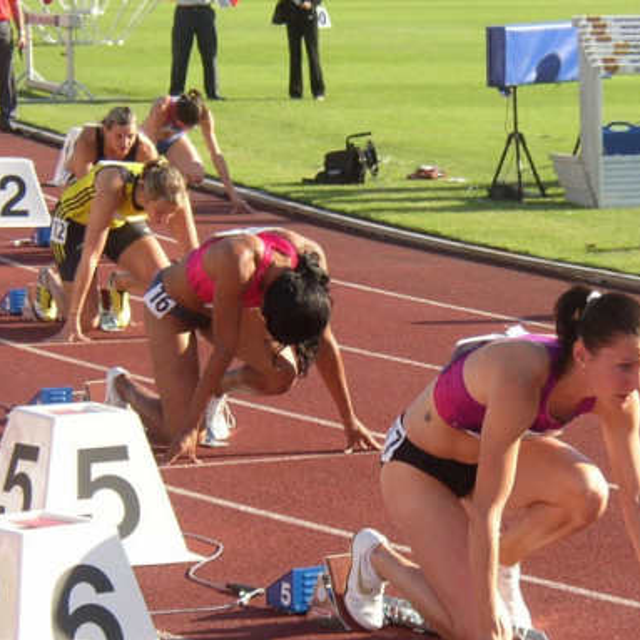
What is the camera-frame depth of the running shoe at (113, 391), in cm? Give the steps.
Edge pixels: (116, 366), (116, 407)
True size across the line of sight ≈ 18.9 cm
Size in pixels = 407 - 366 = 41 px
Focal length ≈ 1910 px
Depth = focal length · true size / size in pixels = 1910 · 18.9 / 41 = 880.5 cm
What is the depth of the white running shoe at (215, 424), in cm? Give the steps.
Edge pixels: (225, 395), (214, 447)
True size across the line of sight ≈ 24.4 cm
Size in pixels = √((225 - 214)² + (447 - 395)²) = 53 px
Depth = focal length · true size / size in pixels = 1910 · 24.4 / 53 = 879.3 cm
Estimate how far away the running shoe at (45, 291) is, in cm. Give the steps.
Edge pixels: (43, 267), (45, 322)
True size across the line of sight ≈ 33.2 cm
Size in pixels = √((45 - 43)² + (322 - 267)²) = 55 px
Depth = focal length · true size / size in pixels = 1910 · 33.2 / 55 = 1152.9 cm
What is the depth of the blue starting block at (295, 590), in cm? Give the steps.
Edge pixels: (266, 604), (325, 566)
True size across the line of sight ≈ 22.9 cm
Size in pixels = √((325 - 266)² + (604 - 566)²) = 70 px
Depth = focal length · true size / size in pixels = 1910 · 22.9 / 70 = 624.8 cm
